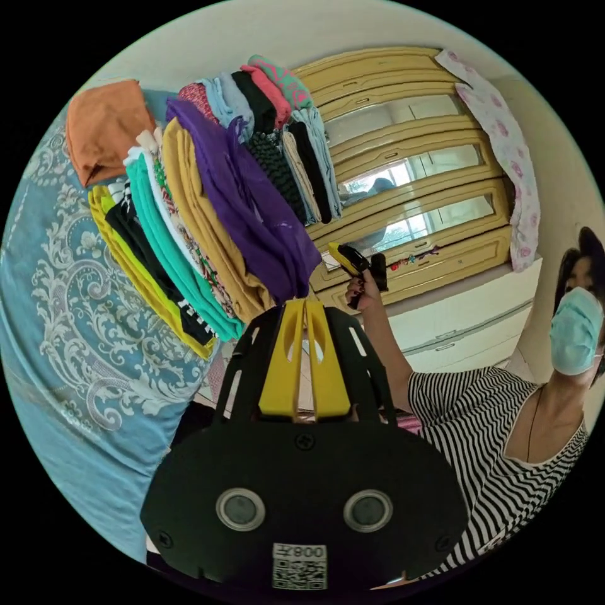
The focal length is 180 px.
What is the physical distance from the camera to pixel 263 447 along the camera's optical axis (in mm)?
44

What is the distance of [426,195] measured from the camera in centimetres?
75.7

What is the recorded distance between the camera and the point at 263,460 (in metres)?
0.04

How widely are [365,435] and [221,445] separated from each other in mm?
47

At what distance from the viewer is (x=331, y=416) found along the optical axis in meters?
0.06

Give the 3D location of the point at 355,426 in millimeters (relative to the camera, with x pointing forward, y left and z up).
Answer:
(49, -17, -40)

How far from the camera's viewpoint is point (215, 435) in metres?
0.05

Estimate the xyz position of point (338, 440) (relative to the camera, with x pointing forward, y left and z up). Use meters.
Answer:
(0.046, -0.010, -0.042)

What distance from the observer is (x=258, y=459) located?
0.134 ft

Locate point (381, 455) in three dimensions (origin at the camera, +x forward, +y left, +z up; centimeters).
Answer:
(4.1, -2.4, -4.7)

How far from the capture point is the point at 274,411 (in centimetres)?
6.1

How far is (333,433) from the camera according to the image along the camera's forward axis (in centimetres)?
4.8

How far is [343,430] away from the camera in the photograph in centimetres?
4.9
